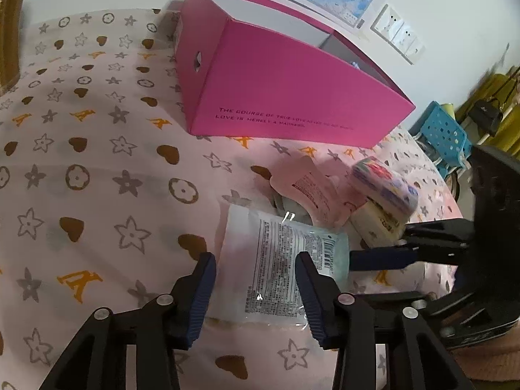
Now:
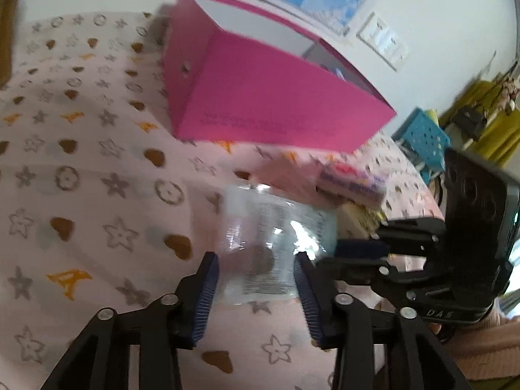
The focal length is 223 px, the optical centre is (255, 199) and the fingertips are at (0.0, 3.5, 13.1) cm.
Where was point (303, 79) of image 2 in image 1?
[319, 72]
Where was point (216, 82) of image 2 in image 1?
[231, 76]
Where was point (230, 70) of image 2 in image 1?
[246, 63]
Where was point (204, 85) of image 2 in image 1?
[219, 80]
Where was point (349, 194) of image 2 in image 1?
[371, 193]
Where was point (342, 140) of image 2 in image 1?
[361, 135]
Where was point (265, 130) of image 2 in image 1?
[282, 124]
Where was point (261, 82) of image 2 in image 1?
[278, 75]
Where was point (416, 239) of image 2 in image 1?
[444, 246]
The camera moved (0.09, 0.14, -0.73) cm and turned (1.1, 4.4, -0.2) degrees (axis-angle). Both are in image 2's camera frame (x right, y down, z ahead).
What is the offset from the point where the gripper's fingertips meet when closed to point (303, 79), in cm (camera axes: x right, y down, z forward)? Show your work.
Same point in image 1: (319, 72)
Lens distortion: too large to triangulate
Estimated depth ≈ 16.9 cm
Right of the camera ≈ 4.1 cm
Down from the camera ≈ -10.4 cm
From the fingertips = (right, down, depth) - fingertips = (4.1, -10.4, 16.9) - (0.0, 3.5, 13.1) = (4.1, -13.9, 3.8) cm
Is that point where the fingertips would close? no
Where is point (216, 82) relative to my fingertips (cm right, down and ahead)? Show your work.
Same point in image 1: (231, 76)
Lens distortion: too large to triangulate
Estimated depth ≈ 14.7 cm
Right of the camera ≈ -2.9 cm
Down from the camera ≈ -8.7 cm
From the fingertips = (right, down, depth) - fingertips = (-2.9, -8.7, 14.7) - (0.0, 3.5, 13.1) = (-2.9, -12.2, 1.6) cm
Is that point where the fingertips would close? no
